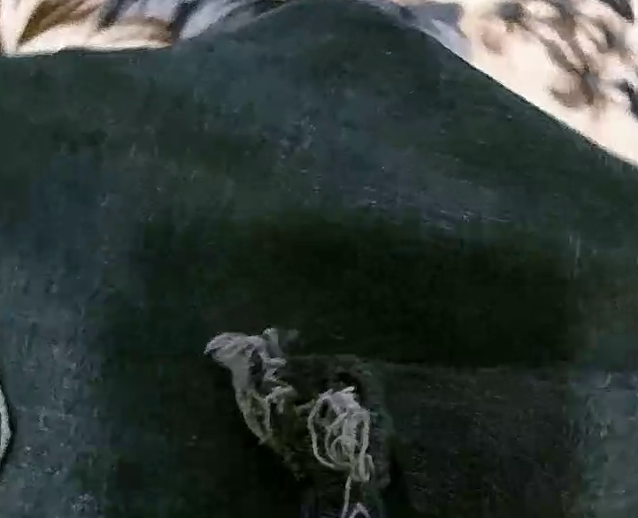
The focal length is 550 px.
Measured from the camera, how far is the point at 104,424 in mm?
112

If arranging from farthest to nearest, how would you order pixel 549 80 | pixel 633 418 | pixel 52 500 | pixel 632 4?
pixel 632 4, pixel 549 80, pixel 633 418, pixel 52 500

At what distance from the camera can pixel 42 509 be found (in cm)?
10.0

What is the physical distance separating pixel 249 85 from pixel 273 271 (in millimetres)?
47

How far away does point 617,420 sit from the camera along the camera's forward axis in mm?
123

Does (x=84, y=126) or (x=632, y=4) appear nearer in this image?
(x=84, y=126)

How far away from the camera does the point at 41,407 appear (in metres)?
0.108

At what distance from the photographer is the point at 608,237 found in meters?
0.135

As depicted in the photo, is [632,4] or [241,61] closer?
[241,61]

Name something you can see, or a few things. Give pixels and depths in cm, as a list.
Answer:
- frayed hem (335, 434): 11.1 cm

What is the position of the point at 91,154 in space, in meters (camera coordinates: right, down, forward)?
(-0.054, -0.026, 0.120)

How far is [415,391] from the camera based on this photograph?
0.120 meters

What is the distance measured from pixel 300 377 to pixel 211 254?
1.39 inches

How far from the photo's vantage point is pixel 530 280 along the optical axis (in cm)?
12.8

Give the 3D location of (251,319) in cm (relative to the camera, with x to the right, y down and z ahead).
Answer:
(-1.5, 1.4, 12.4)

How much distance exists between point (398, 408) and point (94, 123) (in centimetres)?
9.9

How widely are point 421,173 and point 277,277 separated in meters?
0.043

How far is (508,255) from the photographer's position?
0.128 m
